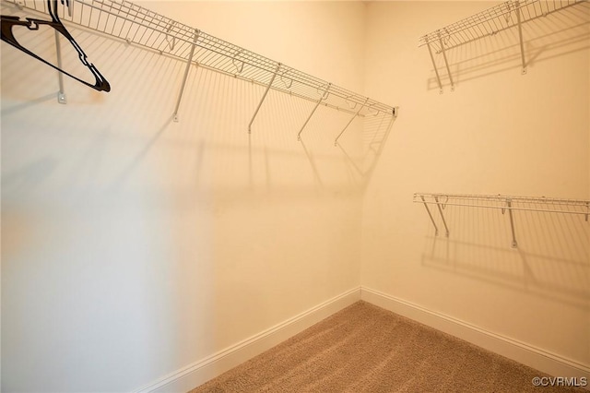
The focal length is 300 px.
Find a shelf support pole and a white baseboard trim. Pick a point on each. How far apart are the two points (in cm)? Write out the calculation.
Shelf support pole: pixel (185, 76), depth ≈ 110.6 cm
White baseboard trim: pixel (480, 337), depth ≈ 154.7 cm
Gap across the image ≈ 179.2 cm
Depth gap = 154.7 − 110.6 = 44.1 cm
Straight-line distance = √(gap across the image² + depth gap²) = √(179.2² + 44.1²) = 184.5 cm
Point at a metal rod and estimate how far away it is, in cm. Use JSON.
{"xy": [510, 208], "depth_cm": 130.4}
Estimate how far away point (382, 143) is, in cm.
195.8
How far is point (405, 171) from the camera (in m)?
1.847
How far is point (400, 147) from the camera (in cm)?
186.7
